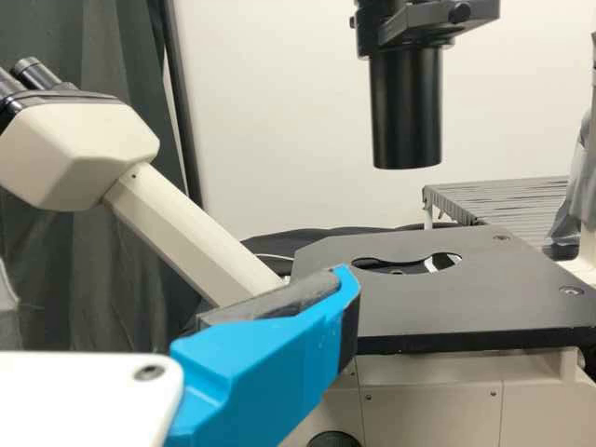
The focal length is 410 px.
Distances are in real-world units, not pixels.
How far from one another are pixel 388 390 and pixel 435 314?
0.07 meters

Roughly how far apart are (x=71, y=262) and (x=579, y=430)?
912 mm

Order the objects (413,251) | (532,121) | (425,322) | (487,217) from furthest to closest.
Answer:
(532,121) → (487,217) → (413,251) → (425,322)

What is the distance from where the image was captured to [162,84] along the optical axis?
1074mm

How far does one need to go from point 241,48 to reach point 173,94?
21.9 centimetres

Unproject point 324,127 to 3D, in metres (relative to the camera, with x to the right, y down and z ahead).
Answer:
(0.069, -0.253, 1.063)

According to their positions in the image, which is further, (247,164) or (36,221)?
(247,164)

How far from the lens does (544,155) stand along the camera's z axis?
97.0 centimetres

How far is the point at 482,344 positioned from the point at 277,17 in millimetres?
1002

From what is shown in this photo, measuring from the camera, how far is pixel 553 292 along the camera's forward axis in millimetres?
250

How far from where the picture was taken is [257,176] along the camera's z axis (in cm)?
111.2

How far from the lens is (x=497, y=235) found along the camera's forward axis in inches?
14.22

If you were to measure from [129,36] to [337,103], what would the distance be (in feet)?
1.74

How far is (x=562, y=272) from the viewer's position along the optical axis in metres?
0.28

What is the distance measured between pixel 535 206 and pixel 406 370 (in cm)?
39.7

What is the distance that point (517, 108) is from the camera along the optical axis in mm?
952

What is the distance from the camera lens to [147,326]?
43.41 inches

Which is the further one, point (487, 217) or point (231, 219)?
point (231, 219)

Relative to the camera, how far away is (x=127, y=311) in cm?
103.3

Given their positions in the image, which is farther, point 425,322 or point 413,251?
point 413,251

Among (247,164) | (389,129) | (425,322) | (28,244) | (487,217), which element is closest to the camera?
(425,322)

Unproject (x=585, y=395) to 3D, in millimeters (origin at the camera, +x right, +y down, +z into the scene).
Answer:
(182, 109, 260)

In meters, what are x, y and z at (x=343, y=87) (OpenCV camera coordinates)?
(0.114, -0.348, 1.035)
